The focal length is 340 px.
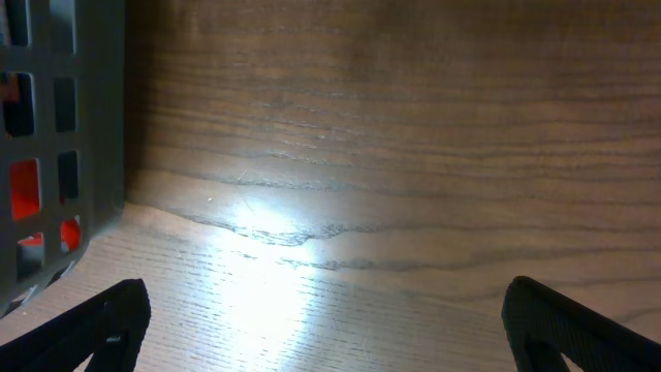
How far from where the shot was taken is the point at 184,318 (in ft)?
0.791

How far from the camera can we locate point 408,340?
212 millimetres

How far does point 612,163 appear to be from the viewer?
0.168 metres

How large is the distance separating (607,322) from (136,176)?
0.790 feet

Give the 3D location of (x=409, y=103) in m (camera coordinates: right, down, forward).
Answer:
(0.044, -0.043, 0.179)

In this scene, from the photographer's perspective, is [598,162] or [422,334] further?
[422,334]

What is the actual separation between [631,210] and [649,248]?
2.3 cm

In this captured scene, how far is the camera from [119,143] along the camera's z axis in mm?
209

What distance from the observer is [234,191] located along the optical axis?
0.689 feet

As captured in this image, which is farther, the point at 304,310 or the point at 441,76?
the point at 304,310

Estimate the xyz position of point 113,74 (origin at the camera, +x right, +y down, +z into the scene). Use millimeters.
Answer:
(-123, -63, 191)

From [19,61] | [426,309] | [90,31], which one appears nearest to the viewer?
[19,61]

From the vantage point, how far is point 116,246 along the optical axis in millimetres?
237

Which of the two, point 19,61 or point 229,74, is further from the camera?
point 229,74

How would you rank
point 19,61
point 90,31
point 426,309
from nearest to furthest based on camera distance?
point 19,61 < point 90,31 < point 426,309

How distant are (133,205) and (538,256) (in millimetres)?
254

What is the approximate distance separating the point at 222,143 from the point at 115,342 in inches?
5.47

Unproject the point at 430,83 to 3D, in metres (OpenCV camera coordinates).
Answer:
(0.054, -0.053, 0.175)

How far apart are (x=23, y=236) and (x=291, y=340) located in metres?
0.160

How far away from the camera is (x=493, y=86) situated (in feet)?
0.557

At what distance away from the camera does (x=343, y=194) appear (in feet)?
0.648

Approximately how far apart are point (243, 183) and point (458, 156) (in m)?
0.127

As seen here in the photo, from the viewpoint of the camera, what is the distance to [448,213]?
18.9cm
